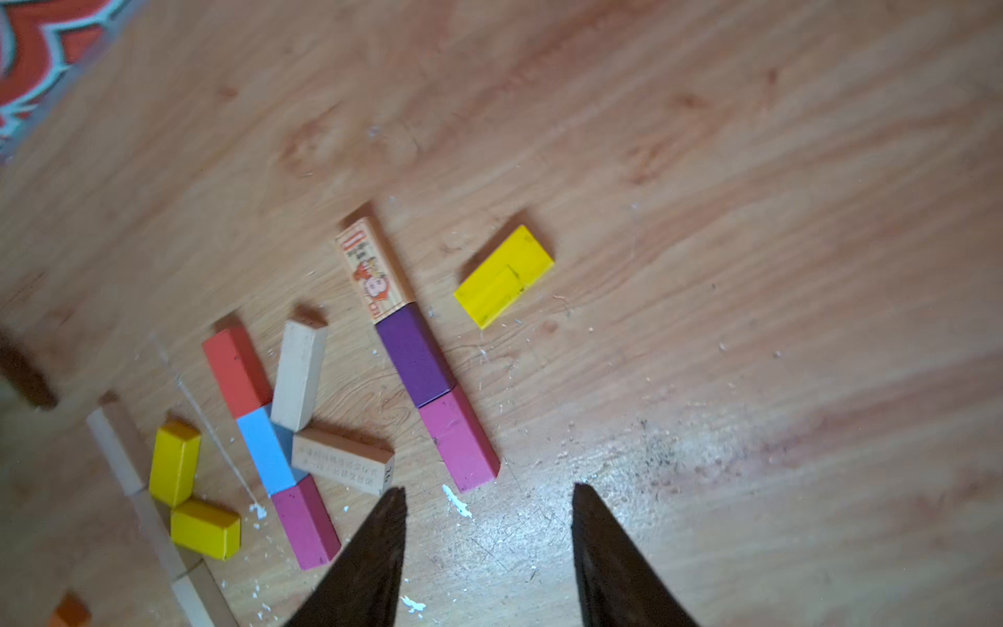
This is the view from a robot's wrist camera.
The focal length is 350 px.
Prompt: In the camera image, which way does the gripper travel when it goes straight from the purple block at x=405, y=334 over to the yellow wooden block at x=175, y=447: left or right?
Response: Left.

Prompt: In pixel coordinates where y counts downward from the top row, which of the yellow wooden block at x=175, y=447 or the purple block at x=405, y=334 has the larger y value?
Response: The yellow wooden block.

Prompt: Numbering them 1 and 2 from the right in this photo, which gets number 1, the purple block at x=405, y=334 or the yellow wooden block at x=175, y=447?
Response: The purple block.

